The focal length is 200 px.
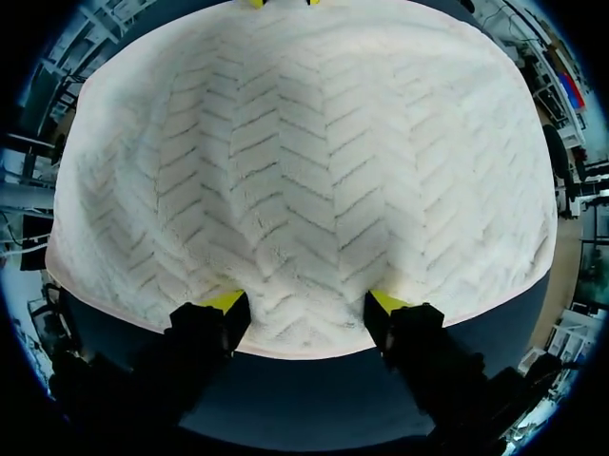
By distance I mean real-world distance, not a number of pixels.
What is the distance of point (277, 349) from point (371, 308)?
0.190 ft

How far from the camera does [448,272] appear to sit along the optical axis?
0.098m

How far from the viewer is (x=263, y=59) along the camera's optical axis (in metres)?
0.099

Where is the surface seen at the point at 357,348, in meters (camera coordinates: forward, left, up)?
(0.097, -0.027, -0.070)

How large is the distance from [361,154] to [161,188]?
0.120 metres

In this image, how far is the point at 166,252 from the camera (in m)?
0.099

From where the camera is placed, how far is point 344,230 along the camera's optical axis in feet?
0.318

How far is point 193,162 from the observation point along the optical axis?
99 mm

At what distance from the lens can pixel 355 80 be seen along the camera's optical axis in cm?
9.7

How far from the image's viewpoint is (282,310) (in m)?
0.097

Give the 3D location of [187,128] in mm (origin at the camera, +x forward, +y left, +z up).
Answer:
(99, 77, 62)

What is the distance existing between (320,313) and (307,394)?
0.220 feet

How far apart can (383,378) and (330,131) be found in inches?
6.17

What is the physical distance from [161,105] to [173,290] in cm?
13.5

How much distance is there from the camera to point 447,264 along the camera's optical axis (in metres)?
0.098

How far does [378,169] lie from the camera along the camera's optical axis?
97 mm

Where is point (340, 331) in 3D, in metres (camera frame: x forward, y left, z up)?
(0.096, -0.017, -0.056)

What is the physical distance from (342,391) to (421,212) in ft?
0.407
